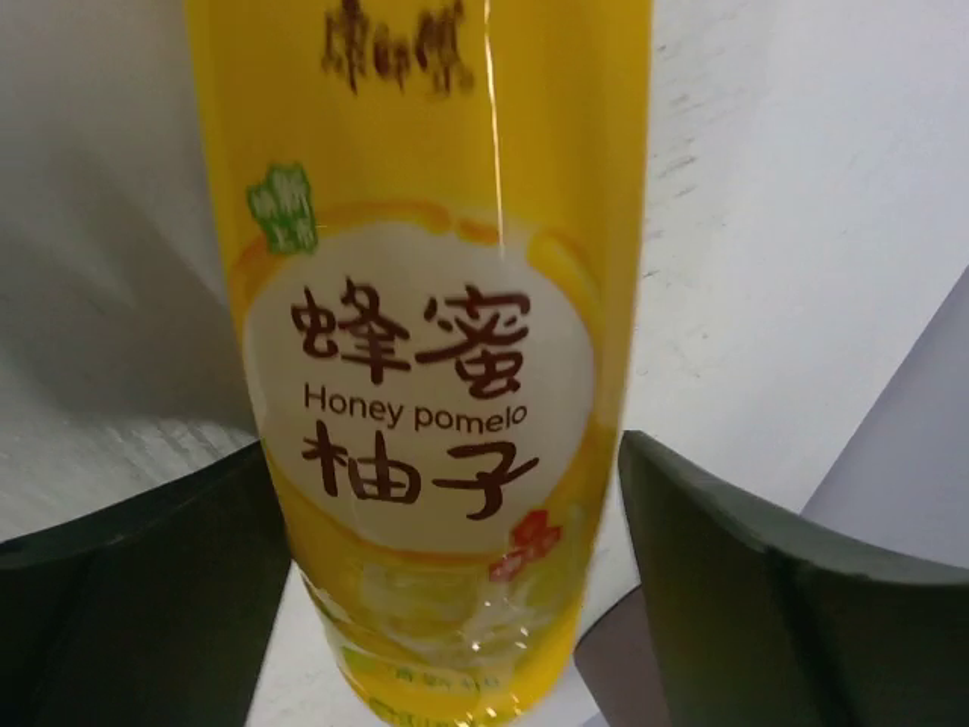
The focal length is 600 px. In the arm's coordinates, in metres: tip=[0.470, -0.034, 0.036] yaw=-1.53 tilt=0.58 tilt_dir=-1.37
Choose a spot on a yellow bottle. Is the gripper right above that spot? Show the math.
Yellow bottle: pixel (426, 162)
Where the gripper would land: (461, 438)
Offset right in the image ≈ -0.016 m
Offset up in the image ≈ 0.086 m
Image right, in the arm's axes = (cos(yaw), sin(yaw)) = (cos(-1.53), sin(-1.53)) = (0.041, -0.999)
Image up, in the arm's axes = (-sin(yaw), cos(yaw)) = (0.999, 0.041)
Move = offset right * image right + offset up * image up = -0.016 * (0.041, -0.999) + 0.086 * (0.999, 0.041) = (0.085, 0.020) m
New position = tip + move = (0.470, -0.034) + (0.085, 0.020) = (0.555, -0.014) m
Length of the move = sqrt(0.085^2 + 0.020^2) = 0.087 m
Lined up (within 0.02 m)? 0.087 >= 0.02, so no
